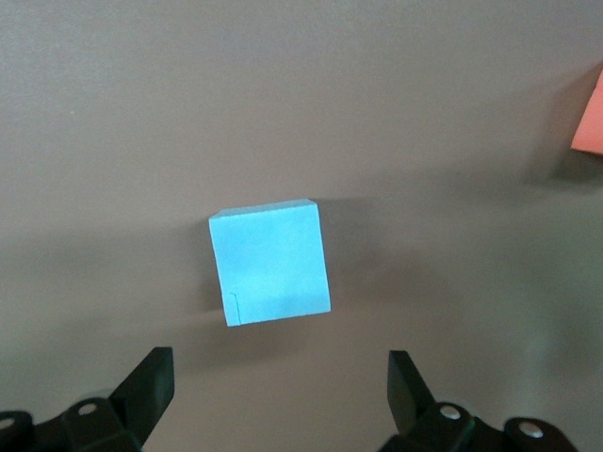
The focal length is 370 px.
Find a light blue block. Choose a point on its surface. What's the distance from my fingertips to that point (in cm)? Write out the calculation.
Where the fingertips would meet: at (281, 368), depth ≈ 16.4 cm
Light blue block: at (268, 253), depth ≈ 19.2 cm
Forward = object depth − fingertip depth = 19.2 − 16.4 = 2.8 cm
Right of the fingertips ≈ -0.8 cm
Down from the fingertips ≈ -5.0 cm
Straight-line distance = √(forward² + right² + down²) = √(2.8² + (-0.8)² + (-5.0)²) = 5.8 cm
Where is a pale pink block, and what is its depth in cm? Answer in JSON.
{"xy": [589, 134], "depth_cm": 25.2}
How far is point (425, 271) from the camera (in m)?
0.277
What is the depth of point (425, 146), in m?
0.248
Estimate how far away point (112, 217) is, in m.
0.240
